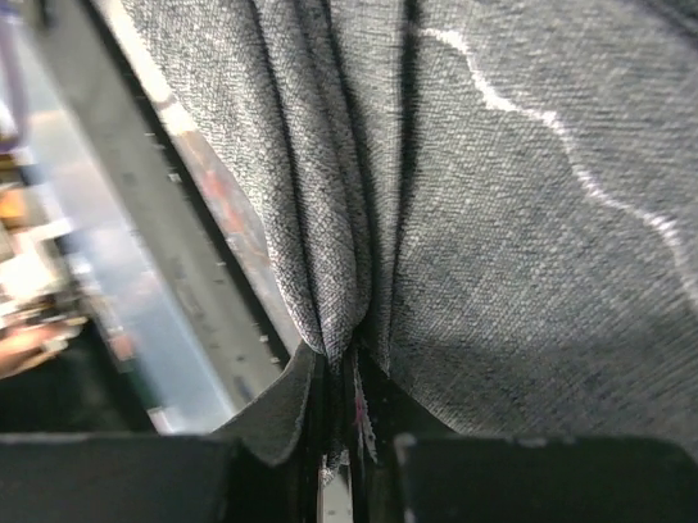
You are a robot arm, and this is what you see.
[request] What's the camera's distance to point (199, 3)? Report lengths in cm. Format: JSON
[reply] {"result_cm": 10.2}
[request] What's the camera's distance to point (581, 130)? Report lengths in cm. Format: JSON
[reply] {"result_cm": 7.6}
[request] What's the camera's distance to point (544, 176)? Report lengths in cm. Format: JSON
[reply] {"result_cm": 8.4}
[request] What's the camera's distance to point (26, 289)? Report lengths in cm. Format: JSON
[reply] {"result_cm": 86.8}
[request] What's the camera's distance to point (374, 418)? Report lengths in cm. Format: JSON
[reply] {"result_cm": 8.3}
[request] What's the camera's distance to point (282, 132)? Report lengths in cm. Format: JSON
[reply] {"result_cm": 10.8}
